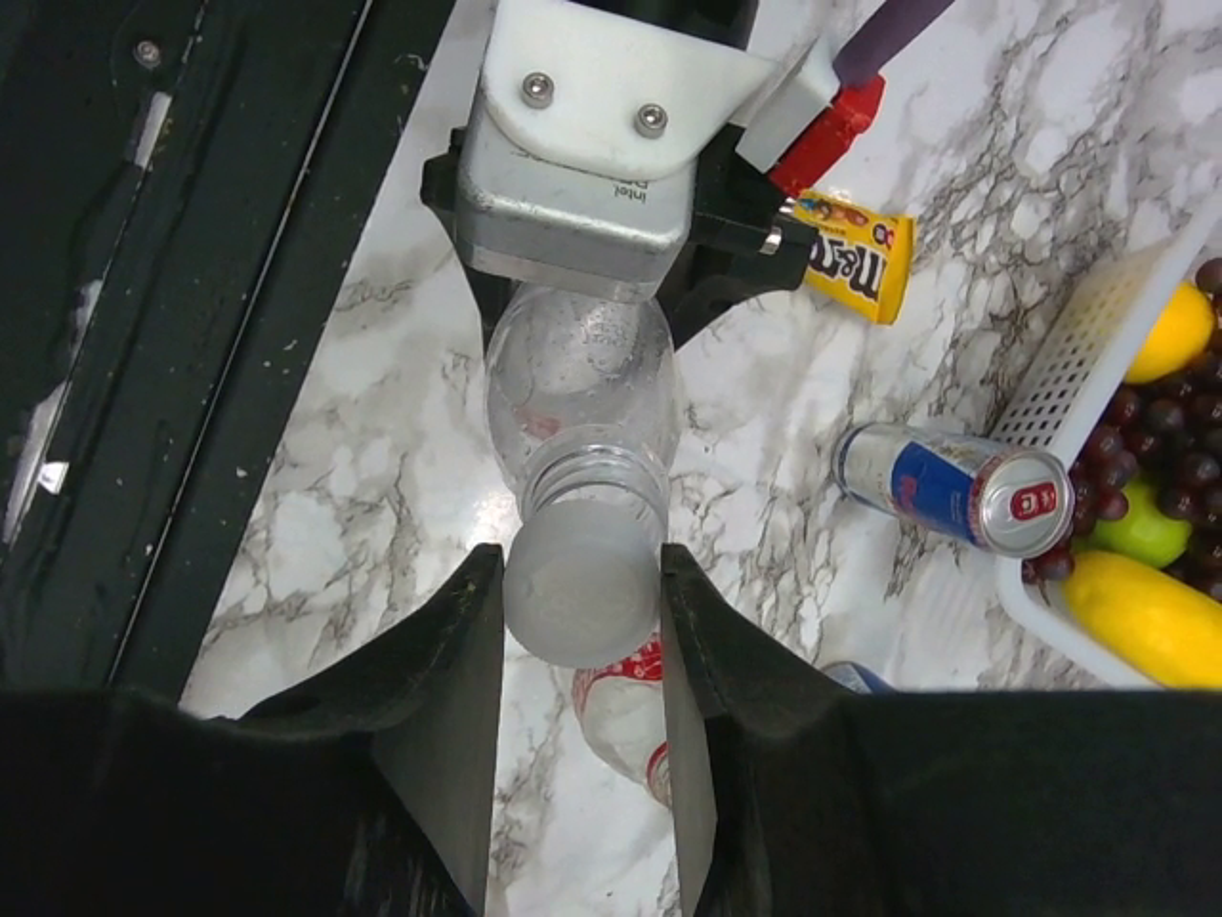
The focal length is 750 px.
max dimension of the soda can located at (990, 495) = 0.13 m
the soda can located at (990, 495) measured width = 0.05 m
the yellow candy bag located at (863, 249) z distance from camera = 0.42 m
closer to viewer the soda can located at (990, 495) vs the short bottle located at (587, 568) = the short bottle
